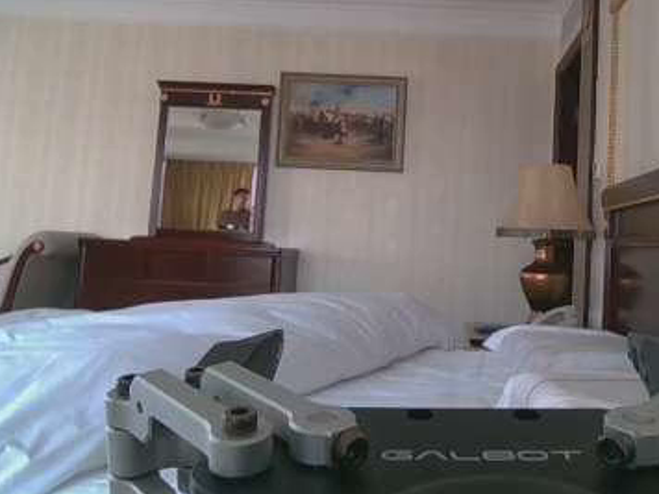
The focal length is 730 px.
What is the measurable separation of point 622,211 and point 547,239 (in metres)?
0.673

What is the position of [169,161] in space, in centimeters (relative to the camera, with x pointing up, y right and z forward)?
(53.1, -96.6, 458.0)

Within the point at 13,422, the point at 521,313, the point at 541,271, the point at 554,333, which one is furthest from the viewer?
the point at 521,313

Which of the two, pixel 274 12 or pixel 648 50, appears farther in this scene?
pixel 274 12

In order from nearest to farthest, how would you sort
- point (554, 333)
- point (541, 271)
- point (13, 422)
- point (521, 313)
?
point (13, 422) → point (554, 333) → point (541, 271) → point (521, 313)

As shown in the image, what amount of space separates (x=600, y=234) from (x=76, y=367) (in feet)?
7.617

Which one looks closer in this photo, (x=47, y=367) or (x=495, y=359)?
(x=47, y=367)

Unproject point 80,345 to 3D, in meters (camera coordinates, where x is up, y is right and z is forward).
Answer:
(-0.160, -0.409, 1.289)

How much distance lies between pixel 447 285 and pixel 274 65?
1730 millimetres

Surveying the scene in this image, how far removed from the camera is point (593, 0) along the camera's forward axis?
3167 millimetres

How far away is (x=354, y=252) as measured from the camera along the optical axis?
444.1 cm

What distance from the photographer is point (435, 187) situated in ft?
14.347

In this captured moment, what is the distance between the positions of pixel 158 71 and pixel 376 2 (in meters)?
1.436

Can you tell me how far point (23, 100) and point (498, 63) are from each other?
2.989 metres

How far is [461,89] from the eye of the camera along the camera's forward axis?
435.5 centimetres

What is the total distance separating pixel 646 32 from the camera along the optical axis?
2317 millimetres

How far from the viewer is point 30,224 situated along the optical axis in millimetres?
4722

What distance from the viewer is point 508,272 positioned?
4.293 meters

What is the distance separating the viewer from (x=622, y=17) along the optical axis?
266.6cm

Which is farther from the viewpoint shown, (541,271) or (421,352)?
(541,271)

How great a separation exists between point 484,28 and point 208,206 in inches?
79.61

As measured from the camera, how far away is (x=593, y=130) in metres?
3.129

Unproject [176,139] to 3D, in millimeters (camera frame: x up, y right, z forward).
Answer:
(668, -924, 4573)
